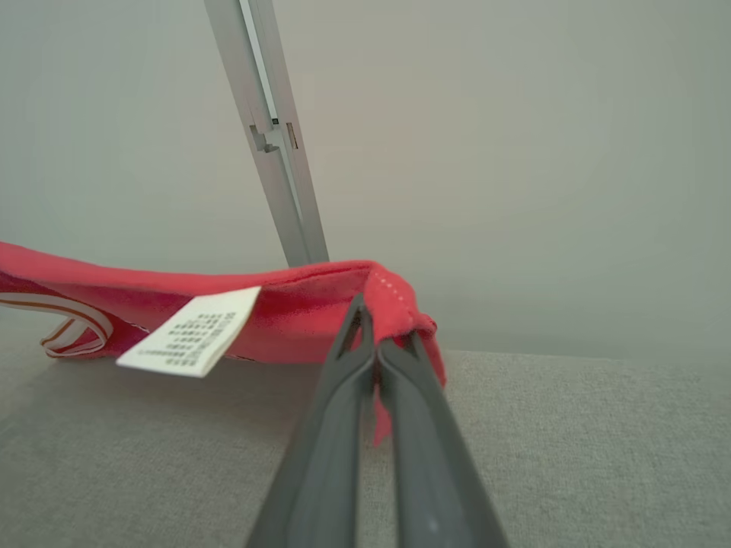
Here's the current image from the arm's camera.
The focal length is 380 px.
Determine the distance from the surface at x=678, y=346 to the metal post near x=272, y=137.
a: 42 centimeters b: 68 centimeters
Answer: b
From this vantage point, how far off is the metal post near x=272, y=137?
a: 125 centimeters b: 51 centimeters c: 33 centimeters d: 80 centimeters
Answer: b
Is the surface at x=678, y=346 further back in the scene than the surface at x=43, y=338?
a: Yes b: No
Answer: a
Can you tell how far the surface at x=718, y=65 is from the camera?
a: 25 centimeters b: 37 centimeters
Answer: b
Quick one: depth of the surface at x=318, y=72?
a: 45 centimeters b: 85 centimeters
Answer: a
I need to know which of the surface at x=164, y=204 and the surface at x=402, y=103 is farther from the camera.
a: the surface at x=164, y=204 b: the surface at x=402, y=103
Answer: a
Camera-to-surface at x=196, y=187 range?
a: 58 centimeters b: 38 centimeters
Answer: a
